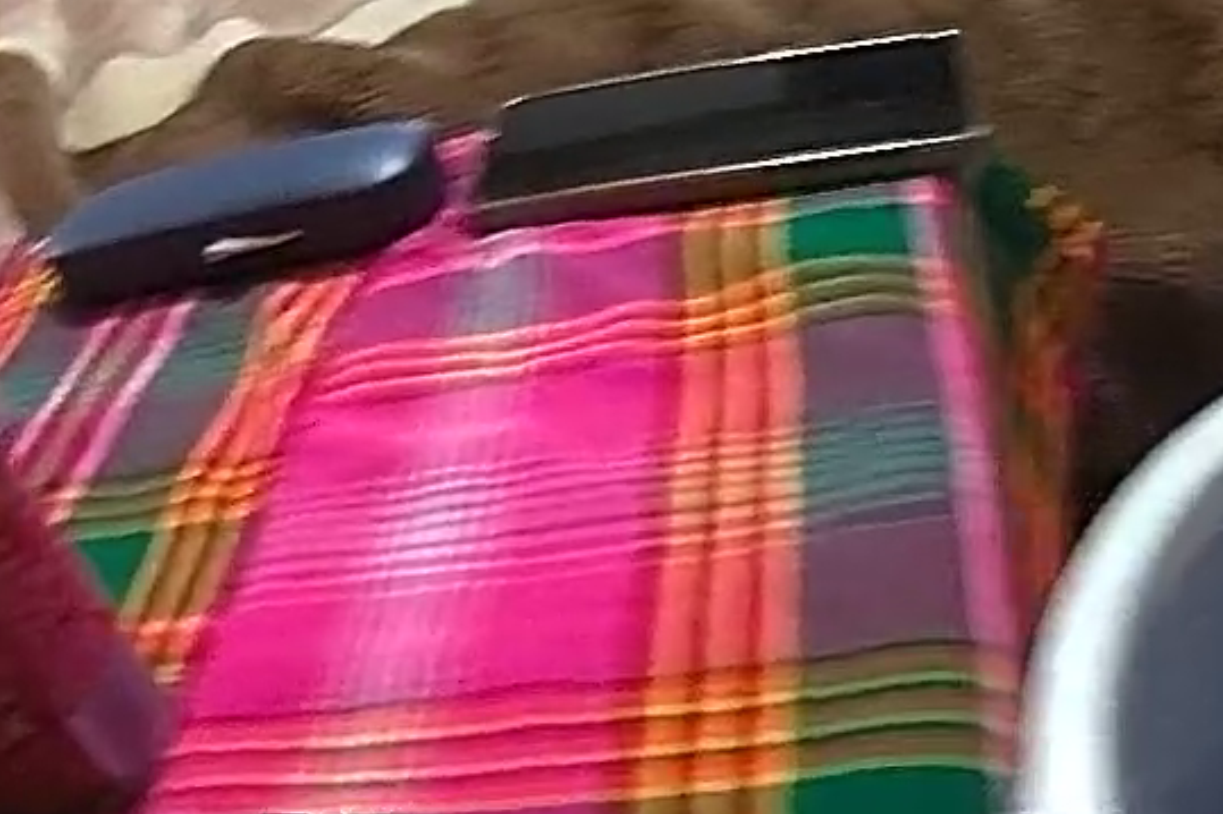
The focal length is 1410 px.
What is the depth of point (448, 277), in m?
0.400
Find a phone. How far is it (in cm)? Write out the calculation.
Pixel: (888, 103)
Edge pixels: (487, 162), (969, 99)
Apparent span = sqrt((969 - 487)^2 + (162 - 99)^2) = 486 px
True span ≈ 15.1 cm
Distance from the camera = focal length * true span / apparent span = 1410 * 15.1 / 486 = 43.8 cm
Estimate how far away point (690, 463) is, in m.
0.305
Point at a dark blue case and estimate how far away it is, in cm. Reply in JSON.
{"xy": [296, 205], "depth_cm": 42.3}
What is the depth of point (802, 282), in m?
0.348
